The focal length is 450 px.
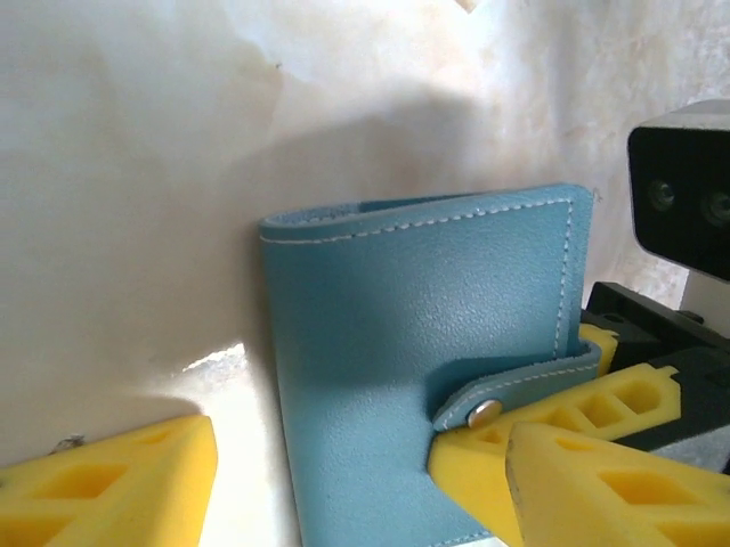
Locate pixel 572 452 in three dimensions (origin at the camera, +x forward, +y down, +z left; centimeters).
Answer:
(7.6, 3.0, -3.6)

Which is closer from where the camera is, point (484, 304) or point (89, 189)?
point (89, 189)

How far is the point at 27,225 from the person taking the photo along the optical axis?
64 mm

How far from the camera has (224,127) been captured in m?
0.080

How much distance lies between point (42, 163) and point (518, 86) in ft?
0.441

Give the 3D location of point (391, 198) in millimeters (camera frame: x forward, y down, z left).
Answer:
(116, -20, -9)

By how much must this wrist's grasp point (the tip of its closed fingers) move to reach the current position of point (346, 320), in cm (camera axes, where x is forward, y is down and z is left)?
(-0.1, -2.5, 0.3)

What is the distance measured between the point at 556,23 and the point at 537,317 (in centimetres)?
10.7

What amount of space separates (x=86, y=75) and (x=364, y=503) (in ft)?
0.357

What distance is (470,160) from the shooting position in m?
0.136

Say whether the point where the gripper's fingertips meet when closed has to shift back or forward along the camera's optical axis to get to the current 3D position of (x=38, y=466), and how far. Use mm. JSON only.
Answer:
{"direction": "back", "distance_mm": 25}

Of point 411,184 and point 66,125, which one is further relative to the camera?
point 411,184

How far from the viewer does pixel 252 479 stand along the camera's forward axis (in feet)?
0.351

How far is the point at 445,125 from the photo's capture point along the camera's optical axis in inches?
4.87

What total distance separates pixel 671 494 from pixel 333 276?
2.55 inches

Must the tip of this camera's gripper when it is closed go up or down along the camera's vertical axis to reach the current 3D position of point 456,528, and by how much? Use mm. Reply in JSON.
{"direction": "down", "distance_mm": 39}

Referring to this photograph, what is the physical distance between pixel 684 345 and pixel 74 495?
0.155m

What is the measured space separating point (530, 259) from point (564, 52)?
4.03 inches

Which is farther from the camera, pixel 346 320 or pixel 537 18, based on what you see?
pixel 537 18

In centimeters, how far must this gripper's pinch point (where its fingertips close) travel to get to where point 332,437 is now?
1.2

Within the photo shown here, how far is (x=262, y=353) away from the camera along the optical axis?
3.92 inches

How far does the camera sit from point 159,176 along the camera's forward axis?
0.245 ft

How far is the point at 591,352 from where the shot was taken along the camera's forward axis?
12.0cm

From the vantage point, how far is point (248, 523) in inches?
4.31

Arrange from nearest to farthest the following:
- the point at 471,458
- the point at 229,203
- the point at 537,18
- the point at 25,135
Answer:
the point at 25,135, the point at 229,203, the point at 471,458, the point at 537,18

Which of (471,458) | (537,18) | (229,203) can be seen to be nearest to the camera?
(229,203)

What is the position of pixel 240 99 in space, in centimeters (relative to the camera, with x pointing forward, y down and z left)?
(8.1, -3.2, 2.1)
